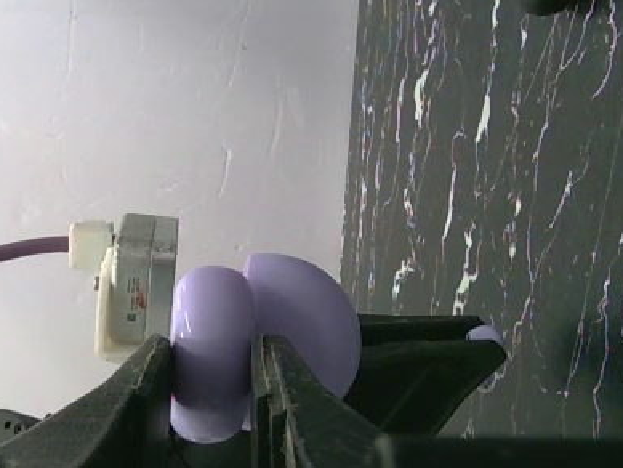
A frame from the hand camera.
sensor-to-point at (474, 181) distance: 377 millimetres
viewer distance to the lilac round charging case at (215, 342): 140 millimetres
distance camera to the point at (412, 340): 270 millimetres
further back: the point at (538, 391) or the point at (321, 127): The point at (321, 127)
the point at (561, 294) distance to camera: 277 millimetres
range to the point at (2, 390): 779 millimetres
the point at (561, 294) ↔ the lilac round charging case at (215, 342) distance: 187 millimetres
